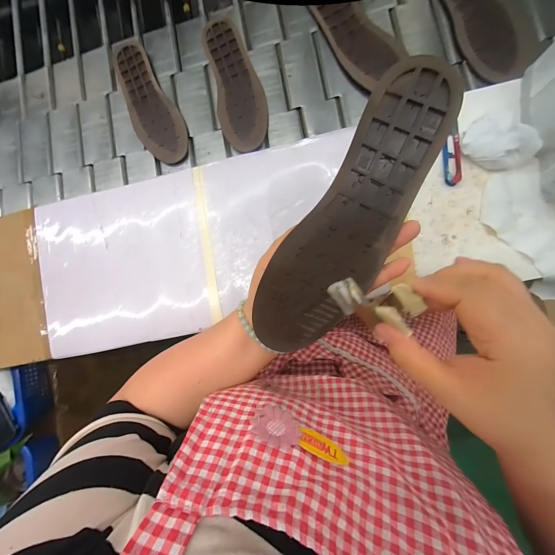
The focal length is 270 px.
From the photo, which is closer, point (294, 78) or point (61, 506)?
point (61, 506)

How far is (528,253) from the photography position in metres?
0.33

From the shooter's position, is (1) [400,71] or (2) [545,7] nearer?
(1) [400,71]

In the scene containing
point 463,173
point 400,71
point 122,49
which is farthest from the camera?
point 122,49

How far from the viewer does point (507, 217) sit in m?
0.34

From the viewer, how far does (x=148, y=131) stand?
1.534ft

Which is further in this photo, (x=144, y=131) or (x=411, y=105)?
(x=144, y=131)

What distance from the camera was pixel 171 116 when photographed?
46.5cm

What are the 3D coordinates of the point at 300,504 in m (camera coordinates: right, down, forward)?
(0.014, 0.140, 0.163)

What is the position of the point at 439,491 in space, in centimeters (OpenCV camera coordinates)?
(11.3, 15.1, 18.8)

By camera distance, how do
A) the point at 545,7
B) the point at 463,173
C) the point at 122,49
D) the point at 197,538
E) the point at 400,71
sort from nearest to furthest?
the point at 197,538 < the point at 400,71 < the point at 463,173 < the point at 545,7 < the point at 122,49

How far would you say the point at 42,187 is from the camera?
19.32 inches

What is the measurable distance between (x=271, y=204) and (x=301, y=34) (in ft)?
1.06

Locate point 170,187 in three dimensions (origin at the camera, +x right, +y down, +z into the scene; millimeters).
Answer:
(-167, -140, 415)

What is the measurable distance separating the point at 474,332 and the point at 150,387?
29.3 centimetres

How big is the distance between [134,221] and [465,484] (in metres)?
0.49

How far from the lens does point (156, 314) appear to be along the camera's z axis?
0.40m

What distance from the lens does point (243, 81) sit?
0.46 metres

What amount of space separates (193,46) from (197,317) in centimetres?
48.1

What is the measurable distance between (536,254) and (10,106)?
911mm

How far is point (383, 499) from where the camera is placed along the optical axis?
7.22 inches

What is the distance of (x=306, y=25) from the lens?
0.46 meters

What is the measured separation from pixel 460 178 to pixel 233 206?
0.30 m
